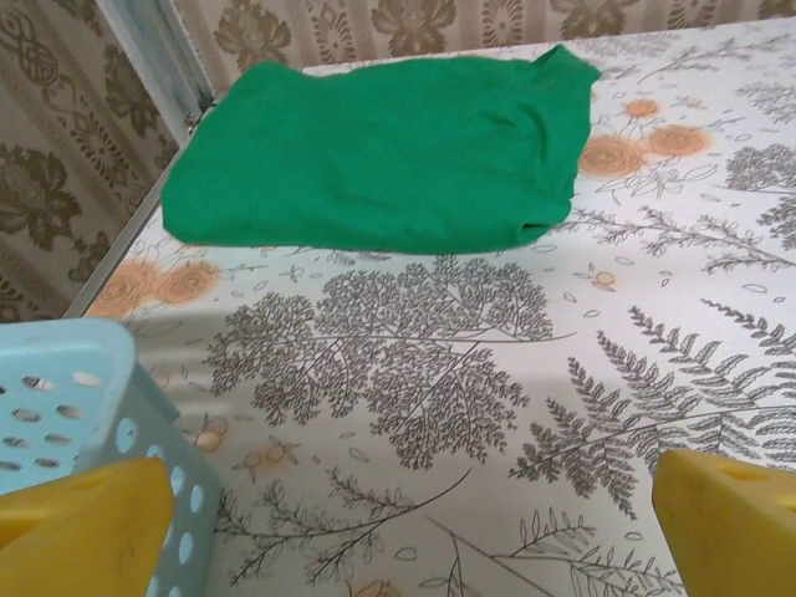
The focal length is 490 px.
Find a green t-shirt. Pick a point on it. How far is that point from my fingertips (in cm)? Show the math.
Where the fingertips would meet: pixel (411, 476), depth ~ 9.4 cm
Green t-shirt: pixel (386, 156), depth ~ 24.2 cm
Ahead = object depth - fingertip depth = 24.2 - 9.4 = 14.8 cm
Right of the fingertips ~ -1.0 cm
Down from the fingertips ~ -10.6 cm
Distance = sqrt(ahead**2 + right**2 + down**2) = sqrt(14.8**2 + (-1.0)**2 + (-10.6)**2) = 18.2 cm
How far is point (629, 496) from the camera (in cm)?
15.7
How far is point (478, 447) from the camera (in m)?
0.176
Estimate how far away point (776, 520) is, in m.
0.065
